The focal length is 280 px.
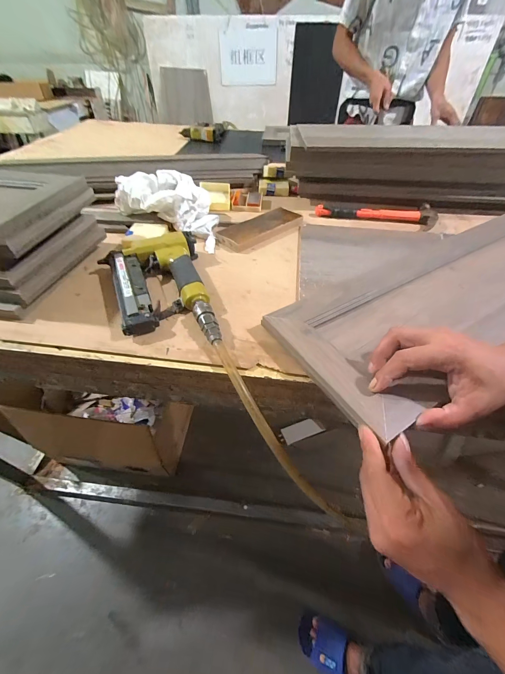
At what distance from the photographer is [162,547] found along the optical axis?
887 millimetres

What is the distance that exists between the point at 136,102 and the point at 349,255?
2.542 metres

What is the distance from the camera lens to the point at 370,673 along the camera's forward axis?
0.651 metres

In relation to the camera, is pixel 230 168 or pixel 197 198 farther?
pixel 230 168

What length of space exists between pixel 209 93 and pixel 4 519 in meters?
2.740

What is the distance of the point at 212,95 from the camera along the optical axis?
6.972ft

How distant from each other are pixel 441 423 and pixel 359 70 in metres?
1.337

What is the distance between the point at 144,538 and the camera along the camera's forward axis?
0.898 metres

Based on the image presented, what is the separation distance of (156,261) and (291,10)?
8.222ft

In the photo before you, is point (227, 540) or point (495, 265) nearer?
point (495, 265)

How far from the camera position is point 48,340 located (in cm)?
35.5

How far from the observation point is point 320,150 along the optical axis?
55.0 centimetres

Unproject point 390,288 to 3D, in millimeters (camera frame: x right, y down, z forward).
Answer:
(201, -70, 411)

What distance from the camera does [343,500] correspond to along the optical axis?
94.4 centimetres

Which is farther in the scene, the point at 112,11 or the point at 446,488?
the point at 112,11

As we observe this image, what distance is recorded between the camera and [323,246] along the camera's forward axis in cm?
52.2

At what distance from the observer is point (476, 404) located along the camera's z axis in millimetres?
247

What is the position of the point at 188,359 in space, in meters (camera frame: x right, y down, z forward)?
(-0.077, 0.027, 0.341)

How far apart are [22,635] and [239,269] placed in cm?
108.0

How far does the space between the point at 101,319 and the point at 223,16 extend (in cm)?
240.0

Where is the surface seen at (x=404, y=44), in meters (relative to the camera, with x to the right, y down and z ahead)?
(0.544, -1.047, 1.014)

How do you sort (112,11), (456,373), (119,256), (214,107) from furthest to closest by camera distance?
(214,107)
(112,11)
(119,256)
(456,373)

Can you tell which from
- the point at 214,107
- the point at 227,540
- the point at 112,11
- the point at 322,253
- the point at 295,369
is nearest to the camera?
the point at 295,369
